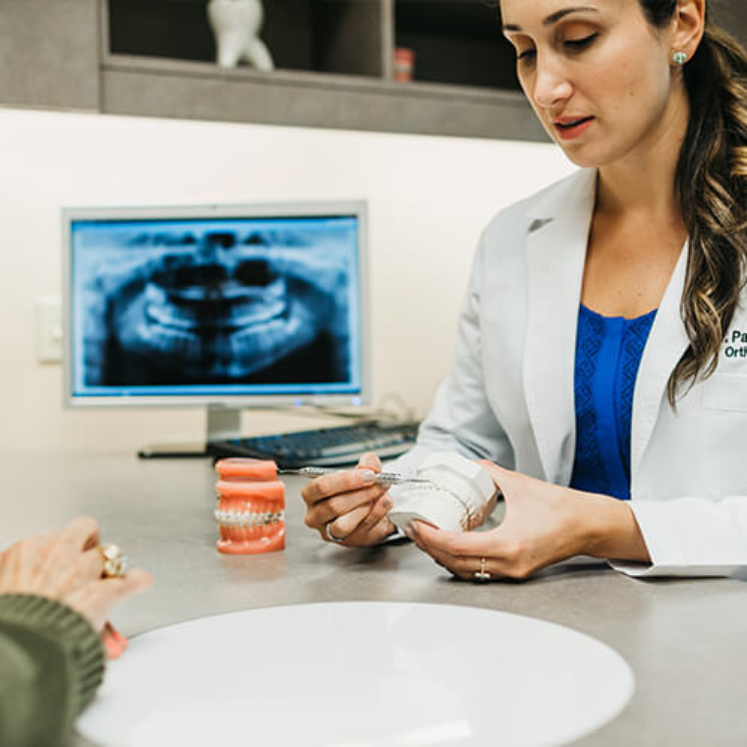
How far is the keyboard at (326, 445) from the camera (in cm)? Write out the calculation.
Endpoints: (213, 461), (418, 434)
Actual size ≈ 35.5 cm
Size in pixels = √((418 - 213)² + (461 - 434)²) = 207 px
Focal length ≈ 900 px
Distance from the camera = focal length × actual size / size in pixels = 900 × 35.5 / 207 = 154.3 cm
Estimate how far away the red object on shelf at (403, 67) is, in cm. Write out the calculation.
Endpoints: (403, 47), (403, 82)
Actual size ≈ 8.5 cm
Size in pixels = 82 - 47 = 35 px
Distance from the camera = focal length × actual size / size in pixels = 900 × 8.5 / 35 = 218.6 cm
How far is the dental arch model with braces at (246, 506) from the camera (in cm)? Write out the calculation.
Endpoints: (250, 458), (250, 554)
Actual size ≈ 9.6 cm
Size in pixels = 554 - 458 = 96 px
Distance from the camera = focal length × actual size / size in pixels = 900 × 9.6 / 96 = 90.0 cm
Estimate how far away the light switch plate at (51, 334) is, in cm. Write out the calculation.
Endpoints: (48, 296), (49, 364)
Actual size ≈ 13.8 cm
Size in pixels = √((49 - 48)² + (364 - 296)²) = 68 px
Distance from the camera = focal length × actual size / size in pixels = 900 × 13.8 / 68 = 182.6 cm
